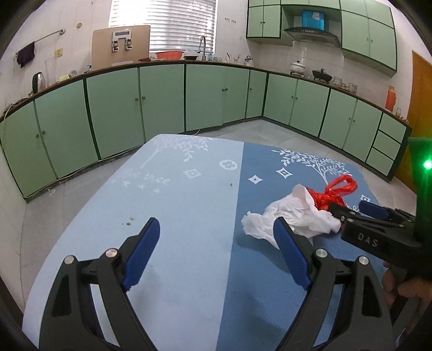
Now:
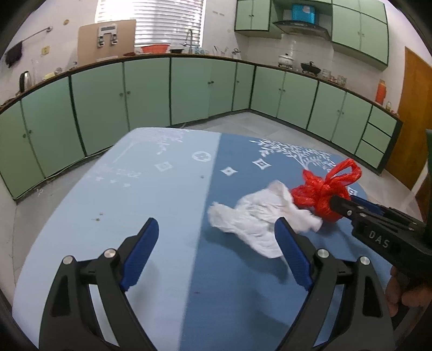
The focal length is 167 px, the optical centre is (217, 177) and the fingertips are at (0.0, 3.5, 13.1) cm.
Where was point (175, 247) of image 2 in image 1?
[211, 252]
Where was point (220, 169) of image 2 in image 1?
[247, 177]
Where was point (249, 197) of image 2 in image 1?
[276, 203]
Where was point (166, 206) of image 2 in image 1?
[197, 212]
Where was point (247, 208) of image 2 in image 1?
[274, 214]
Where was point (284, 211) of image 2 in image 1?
[307, 214]
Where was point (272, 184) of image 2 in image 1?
[295, 188]
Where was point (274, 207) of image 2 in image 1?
[298, 211]
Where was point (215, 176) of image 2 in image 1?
[243, 184]
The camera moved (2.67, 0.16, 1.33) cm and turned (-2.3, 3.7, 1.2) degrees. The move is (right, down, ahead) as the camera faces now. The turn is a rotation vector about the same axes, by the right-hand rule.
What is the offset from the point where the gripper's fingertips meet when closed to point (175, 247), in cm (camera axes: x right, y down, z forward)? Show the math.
In image 1: (211, 252)
Lens distortion: too large to triangulate
Depth ≈ 15.4 cm
Right of the camera ≈ -4.2 cm
Down from the camera ≈ 7.1 cm
Offset = (right, down, depth) - fingertips = (-4.2, 7.1, 15.4) - (0.0, 3.5, 13.1) = (-4.2, 3.6, 2.3) cm
Is that point where the fingertips would close? no
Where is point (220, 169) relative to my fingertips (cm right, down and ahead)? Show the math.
In image 1: (247, 177)
Lens distortion: small
Without the rotation = (247, 177) rotated by (2.3, -3.7, -1.2) degrees = (236, 170)
Shift in x = 236 - 220 = 16 px
Pixels from centre = 236 - 217 = 19 px
Depth = (focal length * move right - pixels from centre * move ahead) / shift = (167 * 2.67 - 19 * 1.33) / 16 = (445.89 - 25.27) / 16 = 420.62 / 16 = 26.3 cm
Right of the camera = (x - centre x) * depth / focal length = (220 - 217) * 26.3 / 167 = 0.5 cm
Down from the camera = (y - centre y) * depth / focal length = (169 - 177) * 26.3 / 167 = -1.3 cm
Offset = (right, down, depth) - fingertips = (0.5, -1.3, 26.3) - (0.0, 3.5, 13.1) = (0.5, -4.8, 13.2) cm
Is that point where the fingertips would close? no
